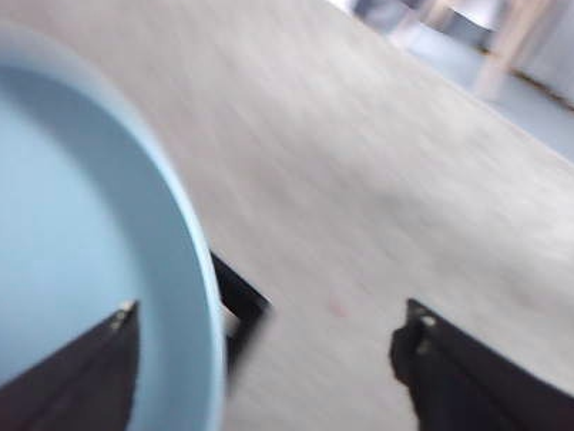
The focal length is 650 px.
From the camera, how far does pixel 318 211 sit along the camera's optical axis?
21.84 inches

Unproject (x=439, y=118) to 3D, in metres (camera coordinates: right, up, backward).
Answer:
(0.183, 0.117, -0.779)

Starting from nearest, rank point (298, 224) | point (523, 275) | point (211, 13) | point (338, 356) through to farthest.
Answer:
point (338, 356), point (298, 224), point (523, 275), point (211, 13)

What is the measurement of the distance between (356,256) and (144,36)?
32.5 cm

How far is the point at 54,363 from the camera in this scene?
0.338 ft

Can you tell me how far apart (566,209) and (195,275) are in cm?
58.1

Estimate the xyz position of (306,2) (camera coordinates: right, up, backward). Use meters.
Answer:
(0.028, 0.301, -0.902)

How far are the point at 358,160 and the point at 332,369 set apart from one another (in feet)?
0.861

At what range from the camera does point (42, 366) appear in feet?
0.335

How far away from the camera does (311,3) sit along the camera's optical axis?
0.902m

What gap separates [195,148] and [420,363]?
455mm

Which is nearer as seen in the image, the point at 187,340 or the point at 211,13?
the point at 187,340

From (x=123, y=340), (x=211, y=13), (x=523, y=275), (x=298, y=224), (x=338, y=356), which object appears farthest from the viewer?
(x=211, y=13)

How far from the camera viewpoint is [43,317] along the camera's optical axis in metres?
0.276

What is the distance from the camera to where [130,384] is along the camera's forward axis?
0.398 ft

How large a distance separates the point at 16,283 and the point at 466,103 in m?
0.692

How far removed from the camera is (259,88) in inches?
26.33

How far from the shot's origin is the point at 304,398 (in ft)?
1.335

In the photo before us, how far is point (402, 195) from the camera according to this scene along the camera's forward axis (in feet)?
2.045

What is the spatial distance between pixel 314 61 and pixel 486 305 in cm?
36.5

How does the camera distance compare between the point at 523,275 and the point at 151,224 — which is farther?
the point at 523,275

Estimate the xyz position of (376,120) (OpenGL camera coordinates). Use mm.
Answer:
(99, 106, -716)

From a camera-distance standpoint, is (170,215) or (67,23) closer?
(170,215)
